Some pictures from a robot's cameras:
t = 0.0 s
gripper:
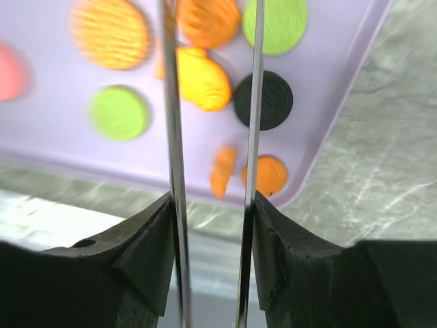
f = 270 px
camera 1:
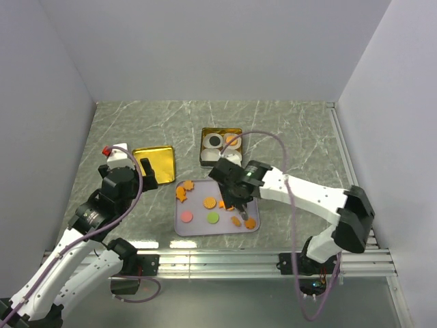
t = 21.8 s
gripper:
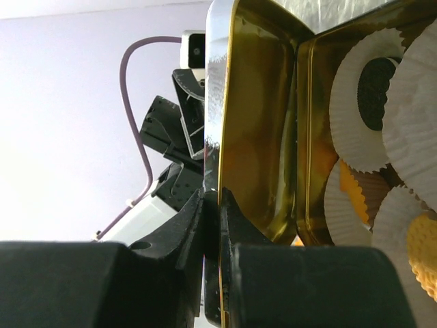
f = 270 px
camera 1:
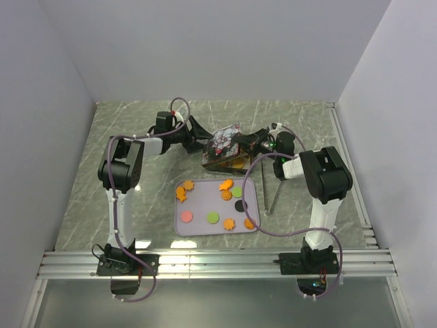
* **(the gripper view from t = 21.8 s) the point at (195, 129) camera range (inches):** 11.0
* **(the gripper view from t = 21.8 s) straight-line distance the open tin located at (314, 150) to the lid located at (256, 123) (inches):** 2.4
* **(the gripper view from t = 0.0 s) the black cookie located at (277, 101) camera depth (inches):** 8.1
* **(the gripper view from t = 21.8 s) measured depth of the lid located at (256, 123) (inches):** 7.2
